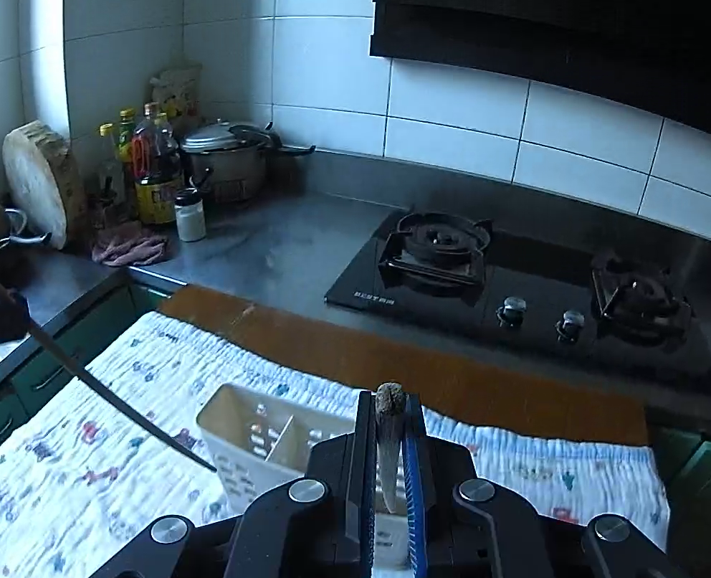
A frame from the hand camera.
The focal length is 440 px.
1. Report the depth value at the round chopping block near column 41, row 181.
74.4 cm.
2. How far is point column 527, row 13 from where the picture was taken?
70.6 cm.
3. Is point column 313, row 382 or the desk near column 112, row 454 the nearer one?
The desk near column 112, row 454.
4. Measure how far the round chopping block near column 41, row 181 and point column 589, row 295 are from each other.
116.9 cm.
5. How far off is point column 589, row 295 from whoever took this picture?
80.6 cm.
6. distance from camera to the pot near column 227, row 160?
100.3 cm.
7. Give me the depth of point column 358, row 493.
7.6 cm.
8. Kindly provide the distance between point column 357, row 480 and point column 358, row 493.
0.4 cm.
